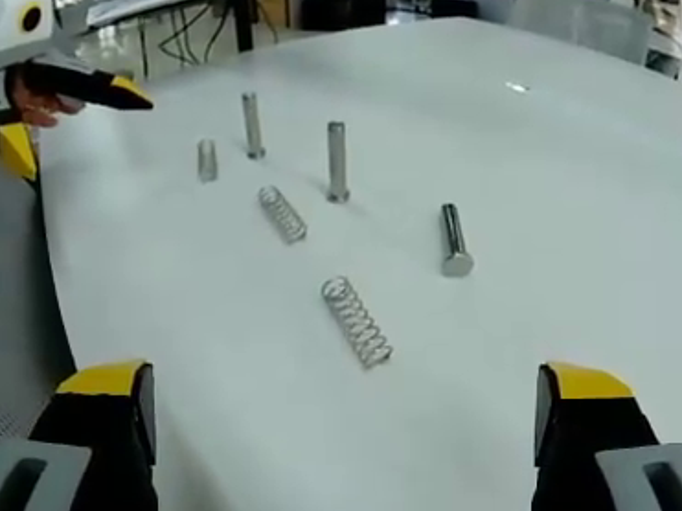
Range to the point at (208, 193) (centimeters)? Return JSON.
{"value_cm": 29.3}
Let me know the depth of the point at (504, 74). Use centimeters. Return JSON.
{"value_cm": 54.6}
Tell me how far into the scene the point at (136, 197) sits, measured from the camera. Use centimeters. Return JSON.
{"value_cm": 29.2}
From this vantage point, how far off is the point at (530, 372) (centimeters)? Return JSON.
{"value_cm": 17.1}
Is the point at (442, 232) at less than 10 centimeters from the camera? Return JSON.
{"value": false}
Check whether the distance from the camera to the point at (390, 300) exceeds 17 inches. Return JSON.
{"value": false}
